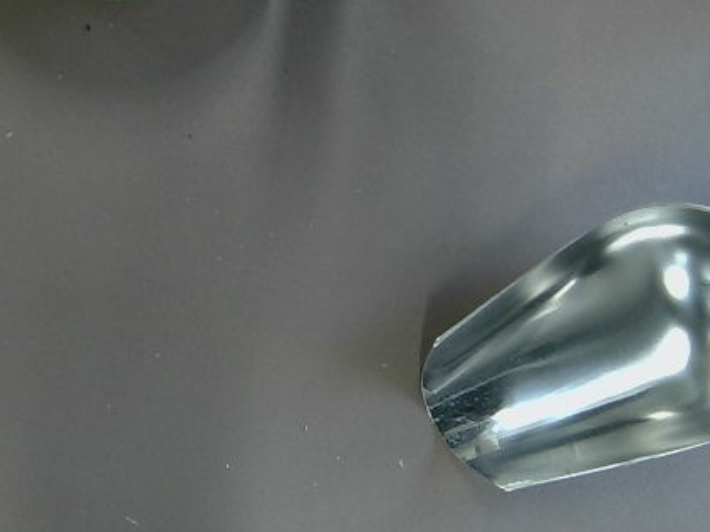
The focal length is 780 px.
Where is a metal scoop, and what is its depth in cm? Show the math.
Pixel: (623, 349)
Edges: (618, 217), (677, 452)
Size in the image = √((677 - 618)² + (452 - 217)²) = 242 px
Real size ≈ 9.9 cm
Depth = focal length × real size / size in the image = 780 × 9.9 / 242 = 31.9 cm
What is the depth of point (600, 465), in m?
0.322
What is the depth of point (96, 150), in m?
0.338
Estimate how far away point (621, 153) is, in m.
0.345
